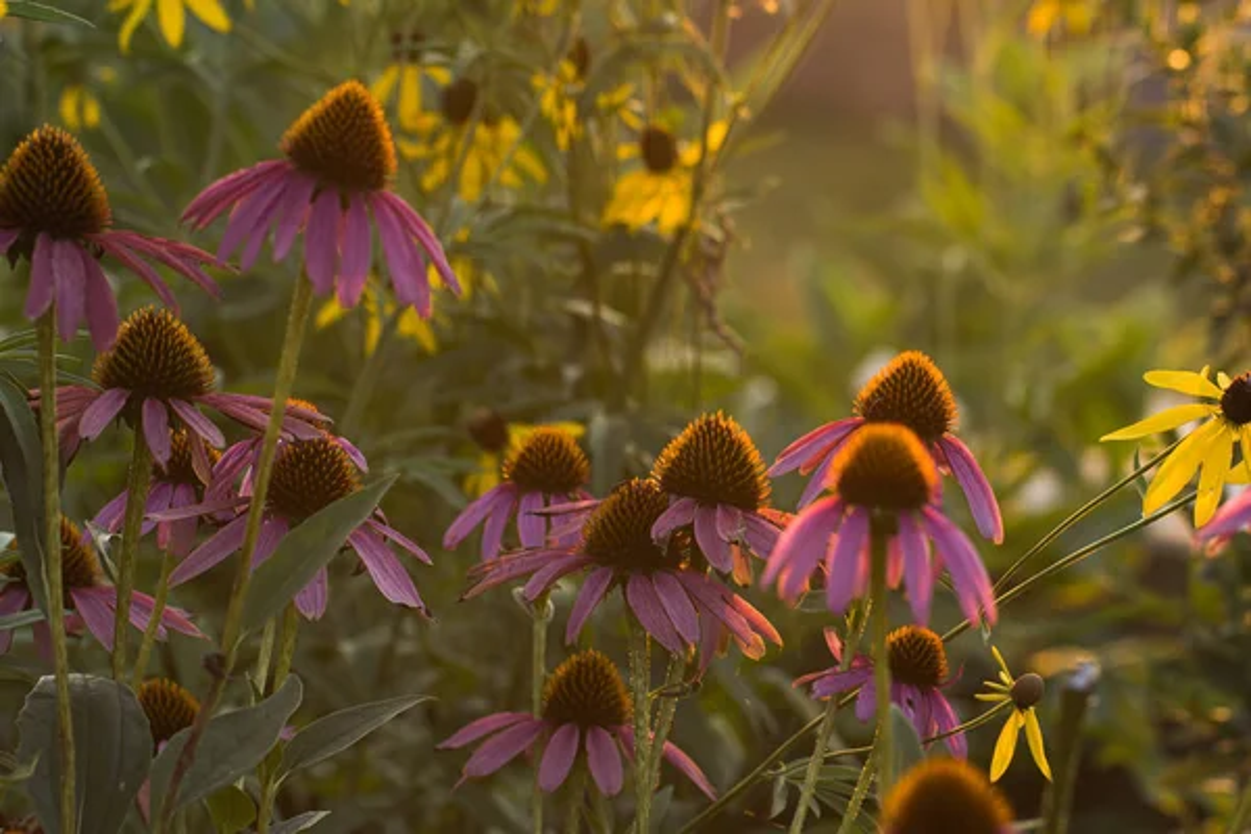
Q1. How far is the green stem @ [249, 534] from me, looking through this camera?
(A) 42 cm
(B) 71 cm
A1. (B) 71 cm

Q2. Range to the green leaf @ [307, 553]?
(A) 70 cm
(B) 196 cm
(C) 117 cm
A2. (A) 70 cm

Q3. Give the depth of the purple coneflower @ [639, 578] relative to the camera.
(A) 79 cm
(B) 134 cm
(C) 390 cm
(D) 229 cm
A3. (A) 79 cm

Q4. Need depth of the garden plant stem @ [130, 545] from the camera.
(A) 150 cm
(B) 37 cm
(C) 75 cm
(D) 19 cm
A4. (C) 75 cm

